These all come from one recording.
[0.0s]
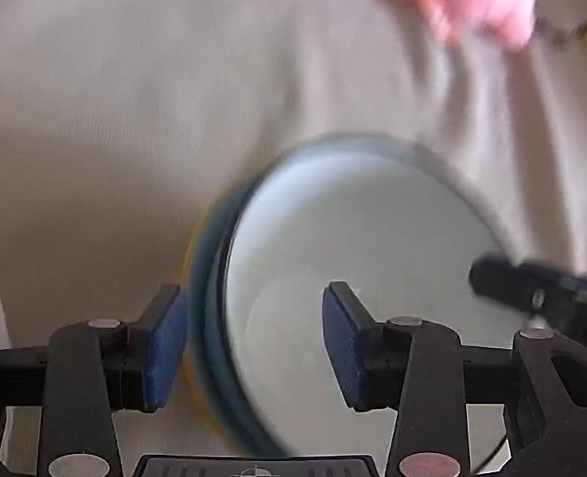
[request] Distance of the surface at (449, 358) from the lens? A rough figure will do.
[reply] 9 cm
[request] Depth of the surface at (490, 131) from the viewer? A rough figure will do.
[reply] 45 cm
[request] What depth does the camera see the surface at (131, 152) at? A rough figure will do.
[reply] 29 cm
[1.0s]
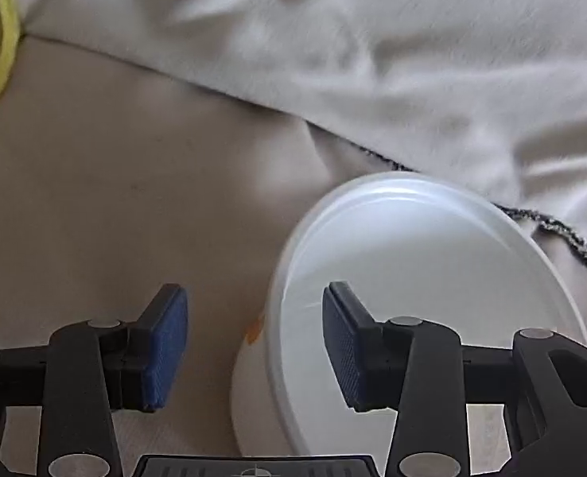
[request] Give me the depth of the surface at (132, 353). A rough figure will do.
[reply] 10 cm
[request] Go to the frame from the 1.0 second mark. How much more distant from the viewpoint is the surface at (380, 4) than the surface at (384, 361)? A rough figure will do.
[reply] 22 cm
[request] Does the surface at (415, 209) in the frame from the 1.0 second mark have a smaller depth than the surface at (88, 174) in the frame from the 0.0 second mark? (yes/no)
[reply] Yes
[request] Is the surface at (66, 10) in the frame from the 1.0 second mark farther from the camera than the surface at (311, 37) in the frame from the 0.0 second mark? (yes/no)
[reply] No
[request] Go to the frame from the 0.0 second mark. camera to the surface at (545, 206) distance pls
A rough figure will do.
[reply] 43 cm
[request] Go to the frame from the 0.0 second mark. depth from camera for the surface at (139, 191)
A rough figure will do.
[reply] 28 cm
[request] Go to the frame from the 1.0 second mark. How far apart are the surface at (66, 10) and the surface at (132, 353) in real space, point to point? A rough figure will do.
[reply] 29 cm
